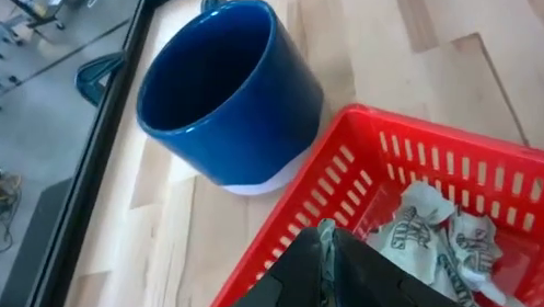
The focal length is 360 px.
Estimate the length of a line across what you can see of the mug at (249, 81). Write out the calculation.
True size ≈ 9.5 cm
Opposite edges: (190, 164), (286, 32)
Apparent size = sqrt((286 - 190)^2 + (164 - 32)^2) = 163 px
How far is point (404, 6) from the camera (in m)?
0.28
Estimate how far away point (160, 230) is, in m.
0.28
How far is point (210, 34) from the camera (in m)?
0.24
